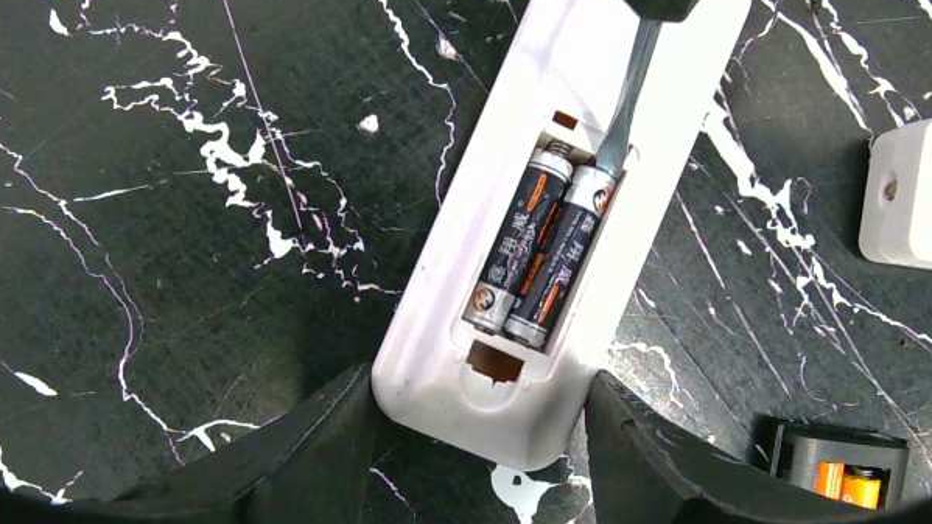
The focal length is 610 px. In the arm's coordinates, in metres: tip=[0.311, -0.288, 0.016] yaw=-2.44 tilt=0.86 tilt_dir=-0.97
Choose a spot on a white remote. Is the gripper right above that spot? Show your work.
White remote: at (609, 84)
Spot straight below the gripper: (478, 385)
Offset right in the image ≈ 0.026 m
Offset up in the image ≈ 0.068 m
Image right, in the arm's axes = (cos(yaw), sin(yaw)) = (cos(-2.44), sin(-2.44)) = (-0.764, -0.645)
Image up, in the arm's axes = (-sin(yaw), cos(yaw)) = (0.645, -0.764)
Move = offset right × image right + offset up × image up = 0.026 × (-0.764, -0.645) + 0.068 × (0.645, -0.764) = (0.024, -0.069) m
Goal = tip + move = (0.311, -0.288) + (0.024, -0.069) = (0.335, -0.357) m
Distance to move = √(0.024² + (-0.069)²) = 0.073 m
Lined up (within 0.02 m)? 0.073 ≥ 0.02, so no
